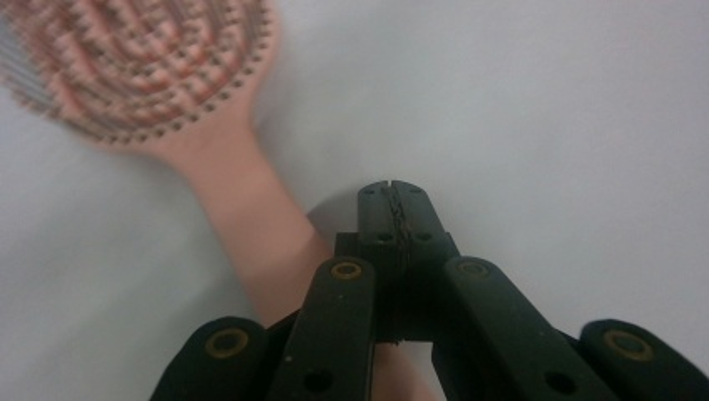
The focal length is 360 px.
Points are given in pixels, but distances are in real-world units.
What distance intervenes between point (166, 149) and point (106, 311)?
6.0cm

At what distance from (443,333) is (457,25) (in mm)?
102

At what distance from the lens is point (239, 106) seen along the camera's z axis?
0.089 meters

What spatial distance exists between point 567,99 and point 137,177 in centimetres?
14.3

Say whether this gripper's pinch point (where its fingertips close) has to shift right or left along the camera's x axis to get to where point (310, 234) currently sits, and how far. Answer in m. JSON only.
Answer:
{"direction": "left", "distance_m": 0.021}

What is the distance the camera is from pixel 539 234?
0.117 meters

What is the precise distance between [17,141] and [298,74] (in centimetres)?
9.0

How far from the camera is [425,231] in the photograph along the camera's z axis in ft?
0.263

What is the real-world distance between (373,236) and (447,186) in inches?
1.90

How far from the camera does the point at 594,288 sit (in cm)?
11.6

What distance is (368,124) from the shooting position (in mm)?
118

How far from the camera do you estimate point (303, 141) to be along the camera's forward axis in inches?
4.58

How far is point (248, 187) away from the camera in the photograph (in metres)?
0.085

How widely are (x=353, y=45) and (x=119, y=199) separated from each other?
8.9 cm

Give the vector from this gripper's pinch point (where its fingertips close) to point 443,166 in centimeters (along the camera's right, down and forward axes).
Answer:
(1.9, -1.9, 0.4)

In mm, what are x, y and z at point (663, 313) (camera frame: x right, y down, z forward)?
(99, 36, 116)

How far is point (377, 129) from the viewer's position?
0.118 meters

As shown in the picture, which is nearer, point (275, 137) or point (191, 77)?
point (191, 77)

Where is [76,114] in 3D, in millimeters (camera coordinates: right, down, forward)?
(-64, -20, 83)

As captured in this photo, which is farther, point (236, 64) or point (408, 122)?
point (408, 122)

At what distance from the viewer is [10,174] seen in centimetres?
11.1

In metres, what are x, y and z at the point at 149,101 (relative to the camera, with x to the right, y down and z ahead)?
(-0.049, -0.024, 0.086)

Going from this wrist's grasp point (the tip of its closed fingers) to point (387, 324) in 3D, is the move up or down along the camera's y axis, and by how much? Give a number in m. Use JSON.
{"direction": "down", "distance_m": 0.018}

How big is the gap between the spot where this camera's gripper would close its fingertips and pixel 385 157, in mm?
22
